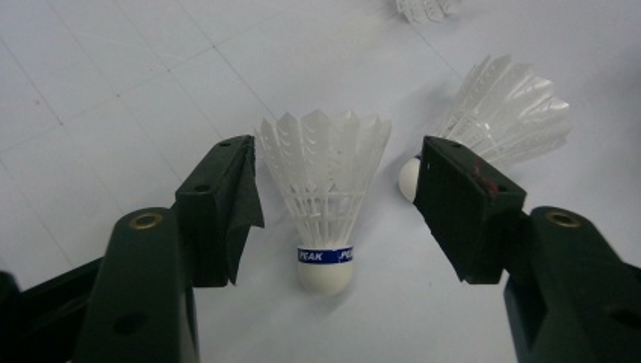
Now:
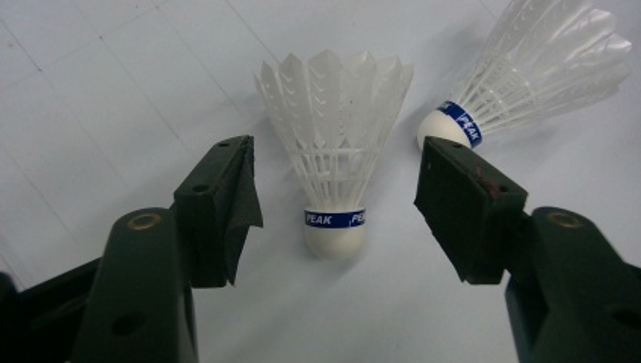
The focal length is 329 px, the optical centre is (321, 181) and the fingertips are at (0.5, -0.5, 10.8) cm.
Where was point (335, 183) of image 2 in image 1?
[325, 223]
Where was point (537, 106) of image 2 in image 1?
[500, 154]
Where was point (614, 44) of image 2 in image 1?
[555, 105]
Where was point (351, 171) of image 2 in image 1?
[339, 212]
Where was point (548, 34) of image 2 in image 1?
[502, 95]
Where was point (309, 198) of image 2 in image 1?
[301, 237]
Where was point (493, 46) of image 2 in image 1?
[460, 103]
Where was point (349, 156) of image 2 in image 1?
[338, 199]
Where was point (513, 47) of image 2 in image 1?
[475, 106]
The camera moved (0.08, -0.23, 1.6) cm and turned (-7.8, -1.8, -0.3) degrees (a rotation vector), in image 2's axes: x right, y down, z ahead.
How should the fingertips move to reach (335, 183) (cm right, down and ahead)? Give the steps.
In image 1: (325, 223)
Lens distortion: small
Corrected for the turn = (325, 223) rotated by (7.8, 1.8, 0.3) degrees = (335, 178)
Parallax in y = 178 − 183 = -5 px, too small to triangulate
Depth by eye ≈ 12.5 cm
Right of the camera = (x − centre x) × depth / focal length = (335 − 321) × 12.5 / 329 = 0.5 cm
Down from the camera = (y − centre y) × depth / focal length = (183 − 181) × 12.5 / 329 = 0.1 cm
From the fingertips = (right, down, depth) − fingertips = (0.5, 0.1, 12.5) − (0.5, -0.5, 10.8) = (0.0, 0.6, 1.7) cm
If I closed now, would that point be between the fingertips? maybe
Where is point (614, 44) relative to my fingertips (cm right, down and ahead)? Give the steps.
In image 1: (555, 105)
Lens distortion: small
Corrected for the turn = (555, 105) rotated by (7.8, 1.8, 0.3) degrees = (582, 55)
Parallax in x = 582 − 614 = -32 px
Pixels from centre = 582 − 321 = 261 px
Depth = (focal length × move right − pixels from centre × move ahead) / parallax = (329 × 0.08 − 261 × 1.6) / (-32) = (26.32 − 417.6) / (-32) = -391.28 / (-32) = 12.2 cm
Right of the camera = (x − centre x) × depth / focal length = (614 − 321) × 12.2 / 329 = 10.9 cm
Down from the camera = (y − centre y) × depth / focal length = (44 − 181) × 12.2 / 329 = -5.1 cm
From the fingertips = (right, down, depth) − fingertips = (10.9, -5.1, 12.2) − (0.5, -0.5, 10.8) = (10.4, -4.6, 1.4) cm
If I closed now, would that point be between the fingertips? no
